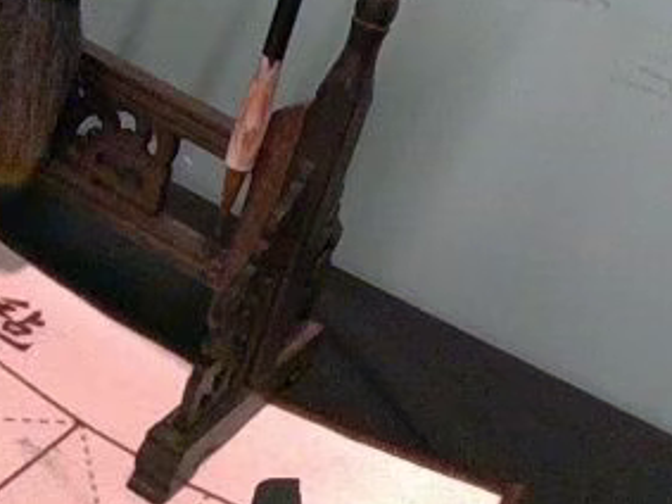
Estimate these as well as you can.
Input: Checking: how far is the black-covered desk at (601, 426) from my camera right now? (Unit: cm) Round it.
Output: 40
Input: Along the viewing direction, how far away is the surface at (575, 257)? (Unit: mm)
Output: 410
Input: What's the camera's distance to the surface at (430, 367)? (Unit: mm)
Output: 407
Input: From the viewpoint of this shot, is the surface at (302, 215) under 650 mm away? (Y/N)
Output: Y
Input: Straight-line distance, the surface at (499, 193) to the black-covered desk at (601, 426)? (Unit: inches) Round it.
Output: 4
